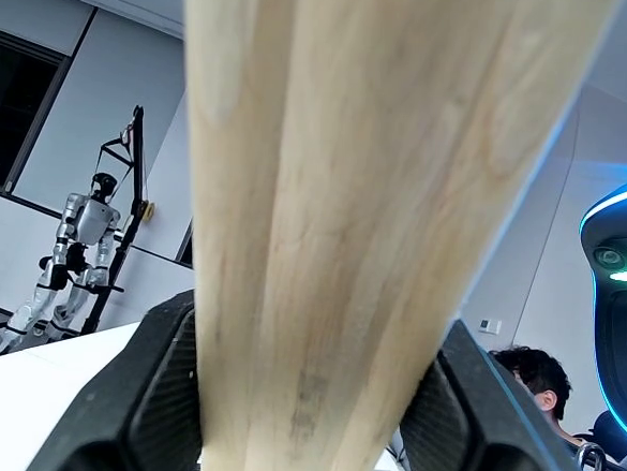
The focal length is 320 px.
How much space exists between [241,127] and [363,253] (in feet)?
0.092

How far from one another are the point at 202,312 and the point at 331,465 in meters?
0.048

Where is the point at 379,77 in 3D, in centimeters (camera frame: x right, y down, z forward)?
(0.9, -2.2, 4.8)

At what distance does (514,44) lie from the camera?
0.047m

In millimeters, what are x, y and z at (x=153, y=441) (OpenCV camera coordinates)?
(-27, 35, 52)

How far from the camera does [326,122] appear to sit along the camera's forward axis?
0.163ft

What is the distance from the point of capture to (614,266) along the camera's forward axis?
0.564 ft

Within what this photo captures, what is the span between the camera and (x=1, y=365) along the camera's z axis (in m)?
0.626

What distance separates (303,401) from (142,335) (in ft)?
0.118

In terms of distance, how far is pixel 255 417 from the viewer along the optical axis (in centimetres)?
6.6

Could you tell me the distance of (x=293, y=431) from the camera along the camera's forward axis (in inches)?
2.62

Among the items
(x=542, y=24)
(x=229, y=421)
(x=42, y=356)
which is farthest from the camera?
(x=42, y=356)

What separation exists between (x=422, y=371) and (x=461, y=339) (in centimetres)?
1.1

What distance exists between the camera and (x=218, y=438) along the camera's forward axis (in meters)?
0.070

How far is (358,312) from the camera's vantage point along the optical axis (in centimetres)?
5.8

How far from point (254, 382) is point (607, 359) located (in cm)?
20.2

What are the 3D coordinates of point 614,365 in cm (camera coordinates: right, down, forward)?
(15.8, 6.8, 16.7)

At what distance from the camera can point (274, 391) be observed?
0.063 m

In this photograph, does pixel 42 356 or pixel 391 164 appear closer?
pixel 391 164

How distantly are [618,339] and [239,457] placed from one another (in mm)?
208

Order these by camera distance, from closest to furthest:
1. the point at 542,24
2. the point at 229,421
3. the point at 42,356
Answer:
the point at 542,24, the point at 229,421, the point at 42,356

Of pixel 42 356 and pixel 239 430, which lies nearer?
pixel 239 430
